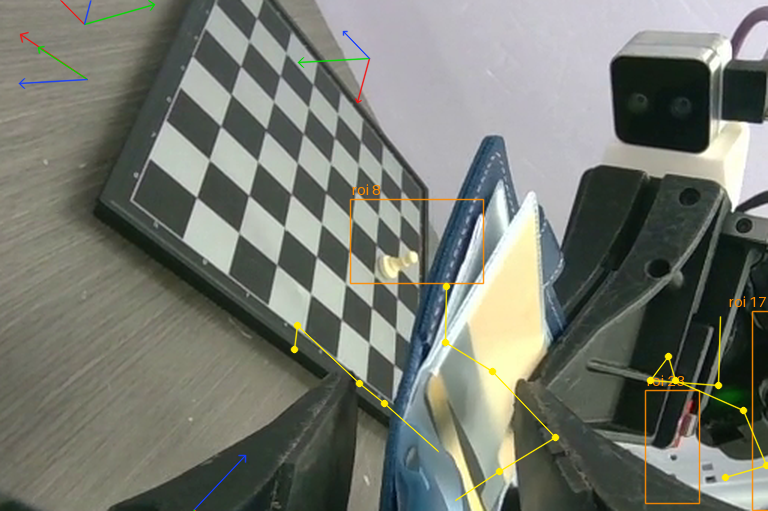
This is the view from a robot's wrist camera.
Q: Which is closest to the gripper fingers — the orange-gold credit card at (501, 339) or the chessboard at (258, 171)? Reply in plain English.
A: Given the orange-gold credit card at (501, 339) and the chessboard at (258, 171), the closer one to the gripper is the orange-gold credit card.
